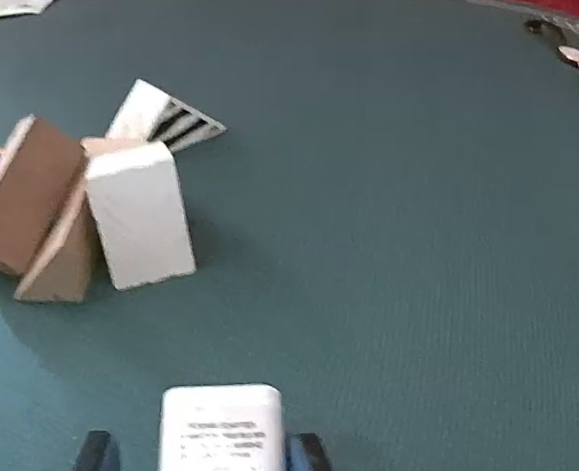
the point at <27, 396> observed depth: 0.140 m.
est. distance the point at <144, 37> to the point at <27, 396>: 0.313 m.
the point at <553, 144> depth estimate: 0.261 m.
